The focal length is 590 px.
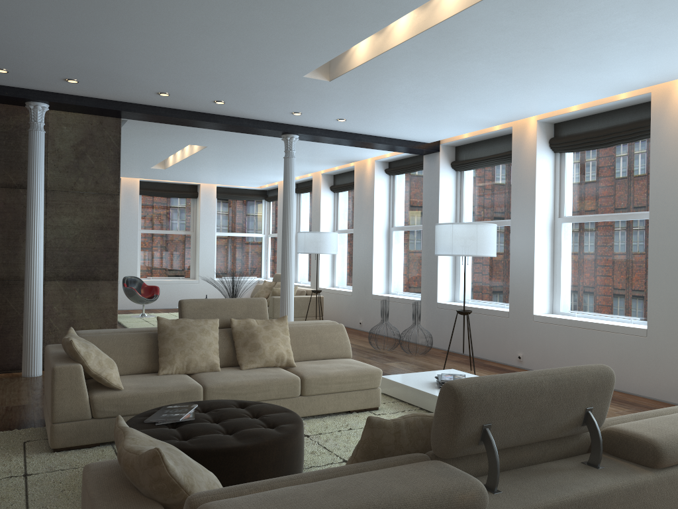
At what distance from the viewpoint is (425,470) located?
1773 millimetres

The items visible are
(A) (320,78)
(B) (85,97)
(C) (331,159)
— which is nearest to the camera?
(A) (320,78)

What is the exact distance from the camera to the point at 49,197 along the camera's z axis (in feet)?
21.5

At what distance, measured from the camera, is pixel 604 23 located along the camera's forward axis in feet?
13.5

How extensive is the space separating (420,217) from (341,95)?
12.9 feet

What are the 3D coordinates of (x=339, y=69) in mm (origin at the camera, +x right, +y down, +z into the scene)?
(3, -1708, 5437)

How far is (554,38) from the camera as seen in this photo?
4395 mm

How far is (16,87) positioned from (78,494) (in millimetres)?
4539

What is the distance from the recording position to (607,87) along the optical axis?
5.62m

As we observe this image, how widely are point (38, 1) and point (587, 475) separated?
422cm

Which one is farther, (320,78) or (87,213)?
(87,213)

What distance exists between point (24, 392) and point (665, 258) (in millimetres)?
6205

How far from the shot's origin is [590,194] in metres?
6.80

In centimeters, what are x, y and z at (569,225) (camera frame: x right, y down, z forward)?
(274, -34, 700)

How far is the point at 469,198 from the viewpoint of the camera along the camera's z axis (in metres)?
8.60

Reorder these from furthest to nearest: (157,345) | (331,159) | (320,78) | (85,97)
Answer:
(331,159) > (85,97) > (320,78) > (157,345)

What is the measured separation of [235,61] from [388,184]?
5.57 meters

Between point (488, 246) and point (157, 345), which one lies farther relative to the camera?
point (488, 246)

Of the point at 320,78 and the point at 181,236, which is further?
the point at 181,236

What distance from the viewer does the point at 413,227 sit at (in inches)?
383

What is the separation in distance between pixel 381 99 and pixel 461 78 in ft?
3.37

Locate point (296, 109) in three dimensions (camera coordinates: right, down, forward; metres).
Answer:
(-0.49, -1.65, 6.72)

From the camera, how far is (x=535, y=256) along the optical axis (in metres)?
7.04
